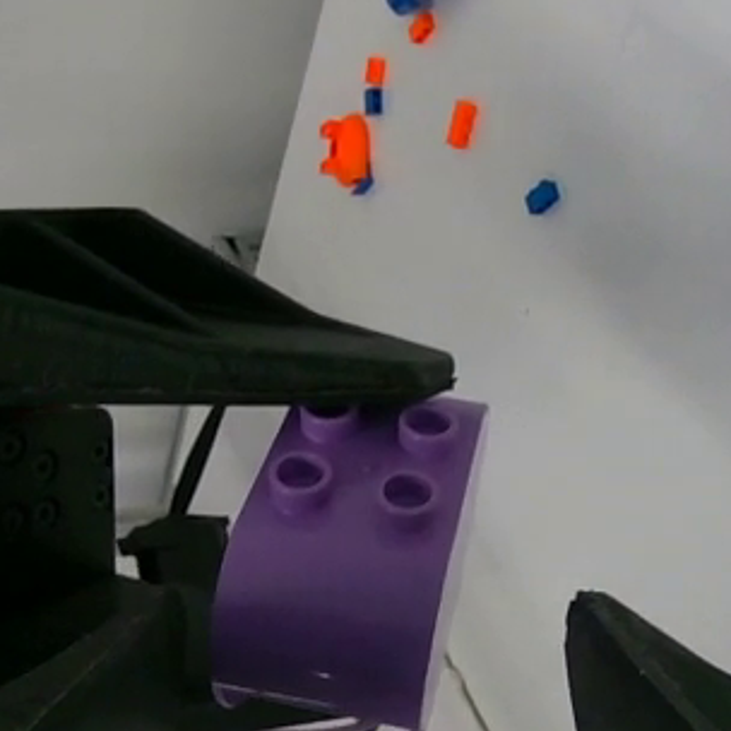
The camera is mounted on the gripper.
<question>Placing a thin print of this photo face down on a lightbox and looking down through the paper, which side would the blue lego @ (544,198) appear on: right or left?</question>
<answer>left</answer>
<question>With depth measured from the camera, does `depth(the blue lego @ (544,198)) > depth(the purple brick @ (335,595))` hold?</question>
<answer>yes</answer>
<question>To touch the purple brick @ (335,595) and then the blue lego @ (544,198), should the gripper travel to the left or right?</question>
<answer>right</answer>
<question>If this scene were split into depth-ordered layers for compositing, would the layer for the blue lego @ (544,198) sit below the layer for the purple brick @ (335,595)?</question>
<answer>yes</answer>
